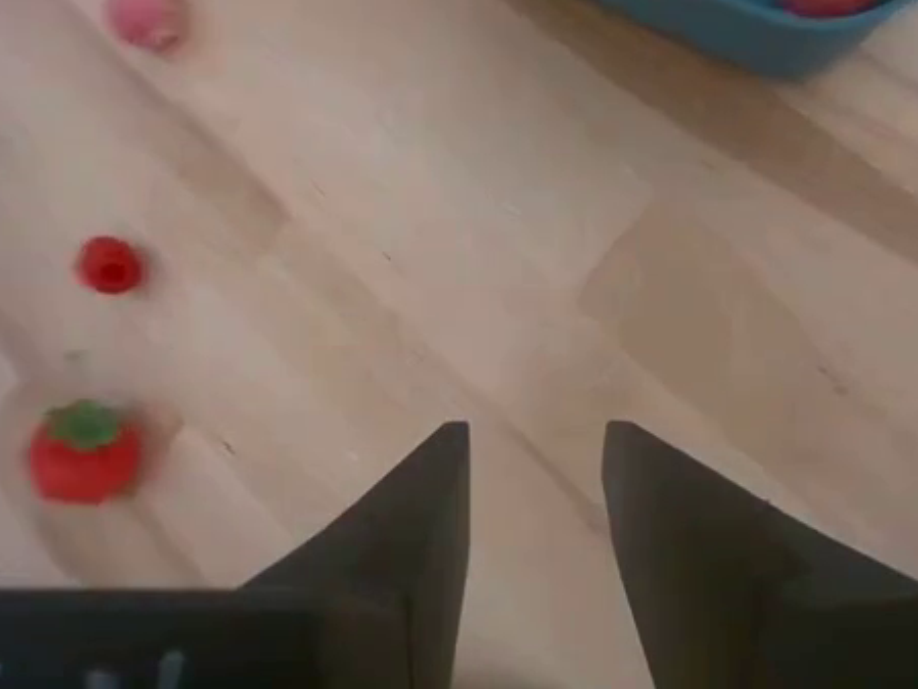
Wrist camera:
For the teal tupperware, what's the left/right correction for the gripper? No need to be exact.
Close to 5 cm to the right.
Which direction and how far sideways to align the fingertips with the red fruit near x=109, y=264? No need to be exact.
Roughly 16 cm to the left for the red fruit near x=109, y=264.
How far away along the pointing direction is the red fruit near x=109, y=264 from the gripper fingertips? No need to be exact.
16 cm along the approach axis.
In this image, is the strawberry near x=86, y=444 less than 10 cm from the tips of the fingers?
no
